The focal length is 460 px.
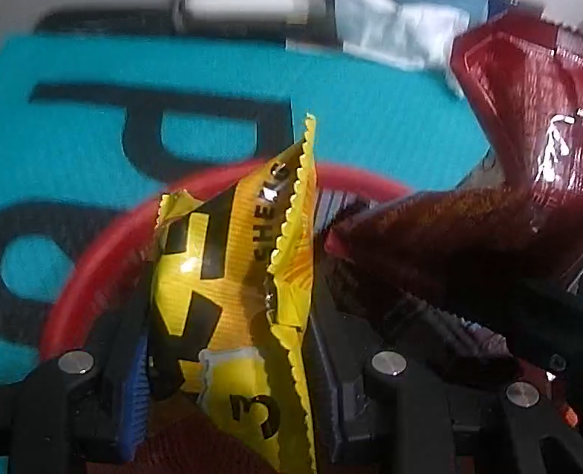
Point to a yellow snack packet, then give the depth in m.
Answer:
(237, 310), 0.086 m

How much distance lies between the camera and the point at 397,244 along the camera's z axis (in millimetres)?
129

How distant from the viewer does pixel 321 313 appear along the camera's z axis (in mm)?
97

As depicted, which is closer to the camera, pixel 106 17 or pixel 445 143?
pixel 445 143

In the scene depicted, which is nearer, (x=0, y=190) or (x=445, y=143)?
(x=0, y=190)

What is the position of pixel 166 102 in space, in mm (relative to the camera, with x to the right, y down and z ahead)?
(-78, -84, 271)

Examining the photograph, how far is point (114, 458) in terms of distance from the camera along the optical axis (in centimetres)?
6.7

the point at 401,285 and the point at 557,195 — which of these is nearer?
the point at 557,195

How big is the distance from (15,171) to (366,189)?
18.8 centimetres

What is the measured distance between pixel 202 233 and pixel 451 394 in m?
0.061

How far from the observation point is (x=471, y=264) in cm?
11.4

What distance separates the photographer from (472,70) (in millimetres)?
93

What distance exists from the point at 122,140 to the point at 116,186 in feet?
0.111

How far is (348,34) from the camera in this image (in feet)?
1.060

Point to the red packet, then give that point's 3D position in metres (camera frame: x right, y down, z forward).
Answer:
[572,163], at (0.061, -0.013, 0.084)

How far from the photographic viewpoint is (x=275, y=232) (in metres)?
0.091

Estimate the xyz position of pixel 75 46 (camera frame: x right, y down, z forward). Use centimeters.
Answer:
(-15.9, -13.9, 28.9)

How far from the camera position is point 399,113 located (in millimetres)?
305

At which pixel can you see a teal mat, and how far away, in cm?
[82,133], 24.5 cm

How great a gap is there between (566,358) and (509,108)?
0.188 feet
